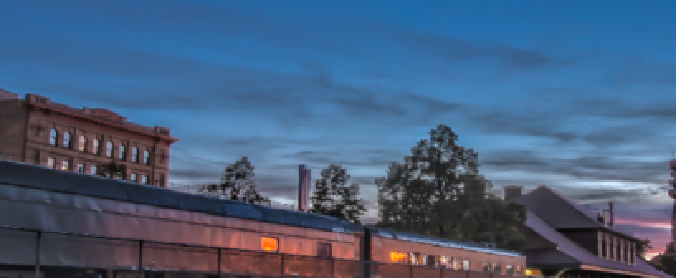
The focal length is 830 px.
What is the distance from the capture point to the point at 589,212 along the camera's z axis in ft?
238

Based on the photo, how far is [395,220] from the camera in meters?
54.3

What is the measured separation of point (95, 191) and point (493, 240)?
3451 centimetres

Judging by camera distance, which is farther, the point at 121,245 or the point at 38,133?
the point at 38,133

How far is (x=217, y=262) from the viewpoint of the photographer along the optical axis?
20.8 m

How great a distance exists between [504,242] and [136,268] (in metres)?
37.0

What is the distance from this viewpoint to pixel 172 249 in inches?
797

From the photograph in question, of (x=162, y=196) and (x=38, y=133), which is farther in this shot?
(x=38, y=133)

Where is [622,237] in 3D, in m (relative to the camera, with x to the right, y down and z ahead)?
(26.94, 9.31, 77.42)

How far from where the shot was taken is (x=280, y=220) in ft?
88.9

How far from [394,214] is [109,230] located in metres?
34.8

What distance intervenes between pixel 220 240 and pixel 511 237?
33064mm

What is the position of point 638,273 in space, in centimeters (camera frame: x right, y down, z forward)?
(2645, 1184, 7179)

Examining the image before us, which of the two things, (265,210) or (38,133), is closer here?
(265,210)

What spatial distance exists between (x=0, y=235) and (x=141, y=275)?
9.77 ft

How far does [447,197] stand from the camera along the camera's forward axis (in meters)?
54.4

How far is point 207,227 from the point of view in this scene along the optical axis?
23.9 meters

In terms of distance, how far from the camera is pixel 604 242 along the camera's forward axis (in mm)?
69999

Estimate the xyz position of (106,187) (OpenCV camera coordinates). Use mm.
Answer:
(-5938, 1255, 21497)

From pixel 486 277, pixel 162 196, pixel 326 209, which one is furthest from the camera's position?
pixel 326 209

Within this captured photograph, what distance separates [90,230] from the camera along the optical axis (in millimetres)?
20637

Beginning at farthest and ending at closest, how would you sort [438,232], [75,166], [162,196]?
[75,166] → [438,232] → [162,196]

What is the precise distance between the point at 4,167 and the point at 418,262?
19.2 m
